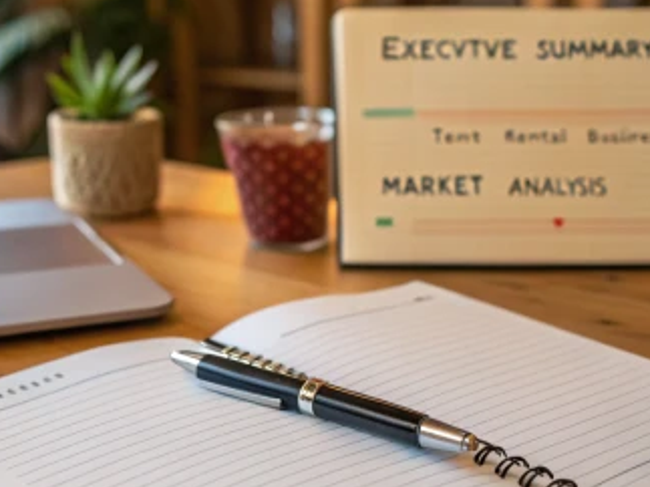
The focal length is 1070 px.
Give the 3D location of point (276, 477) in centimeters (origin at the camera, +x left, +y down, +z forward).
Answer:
(2, 11, 50)

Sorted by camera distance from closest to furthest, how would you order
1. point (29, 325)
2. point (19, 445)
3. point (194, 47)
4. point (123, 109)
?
1. point (19, 445)
2. point (29, 325)
3. point (123, 109)
4. point (194, 47)

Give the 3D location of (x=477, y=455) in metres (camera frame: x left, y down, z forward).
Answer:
(-0.07, 0.10, 0.52)

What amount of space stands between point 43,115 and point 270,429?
279 centimetres

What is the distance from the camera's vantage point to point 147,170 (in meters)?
1.13

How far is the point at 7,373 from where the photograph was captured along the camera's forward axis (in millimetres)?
686

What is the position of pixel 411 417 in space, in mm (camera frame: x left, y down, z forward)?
(-43, 86, 537)

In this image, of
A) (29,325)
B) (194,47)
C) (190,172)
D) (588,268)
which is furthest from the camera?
(194,47)

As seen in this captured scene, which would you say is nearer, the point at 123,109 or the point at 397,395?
the point at 397,395

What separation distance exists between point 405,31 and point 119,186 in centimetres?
34

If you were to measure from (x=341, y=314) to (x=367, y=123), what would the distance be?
26cm

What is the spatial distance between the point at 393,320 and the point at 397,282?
0.14 m

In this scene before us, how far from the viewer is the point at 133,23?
3017mm

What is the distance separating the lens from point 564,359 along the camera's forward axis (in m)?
0.66

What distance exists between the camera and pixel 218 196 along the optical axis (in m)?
1.22

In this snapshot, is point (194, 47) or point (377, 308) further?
point (194, 47)

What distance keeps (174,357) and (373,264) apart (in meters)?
0.31

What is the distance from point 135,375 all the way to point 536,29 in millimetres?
528

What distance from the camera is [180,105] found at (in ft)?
11.6

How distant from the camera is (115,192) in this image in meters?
1.11

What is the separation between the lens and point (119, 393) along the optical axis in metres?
0.60

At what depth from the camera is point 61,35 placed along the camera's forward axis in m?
2.88

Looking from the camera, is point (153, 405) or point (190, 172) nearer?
point (153, 405)
